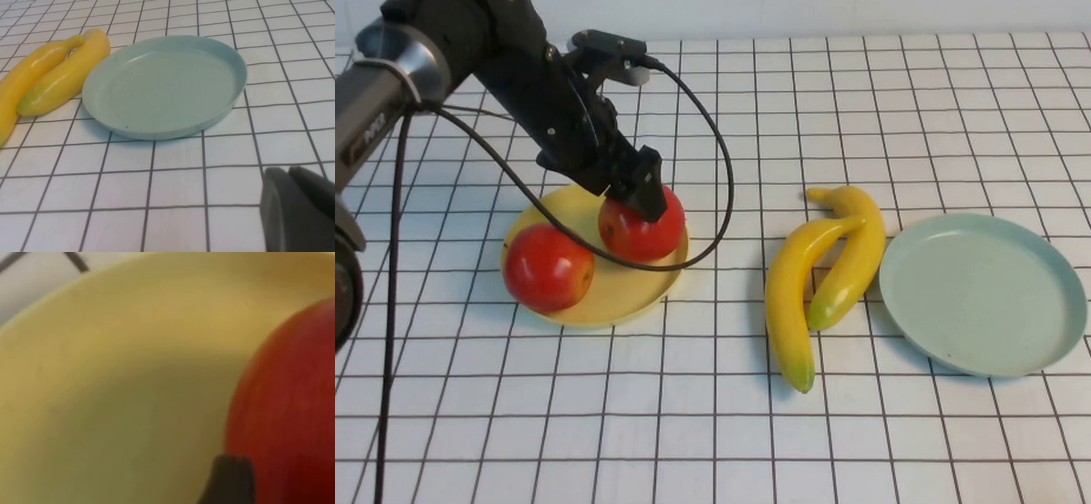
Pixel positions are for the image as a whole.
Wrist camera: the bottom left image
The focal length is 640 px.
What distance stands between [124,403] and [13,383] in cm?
3.1

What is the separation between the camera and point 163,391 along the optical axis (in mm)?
183

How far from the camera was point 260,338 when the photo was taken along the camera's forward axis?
0.609 ft

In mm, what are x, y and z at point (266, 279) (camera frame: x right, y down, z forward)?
(28, -28, 179)

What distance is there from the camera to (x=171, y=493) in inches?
7.28

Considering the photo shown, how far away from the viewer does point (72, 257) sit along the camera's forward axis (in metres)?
0.182

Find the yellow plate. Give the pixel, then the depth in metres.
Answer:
[86, 426], 0.180 metres

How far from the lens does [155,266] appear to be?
0.167 meters

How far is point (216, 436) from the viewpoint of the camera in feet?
0.610

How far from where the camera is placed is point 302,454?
108mm

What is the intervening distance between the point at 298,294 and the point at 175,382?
0.143 ft

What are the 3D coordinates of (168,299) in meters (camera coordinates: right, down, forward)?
(0.000, -0.022, 0.177)

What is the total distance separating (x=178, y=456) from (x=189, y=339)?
34 millimetres

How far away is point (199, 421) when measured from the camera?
0.185 metres

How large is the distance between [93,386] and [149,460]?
26mm
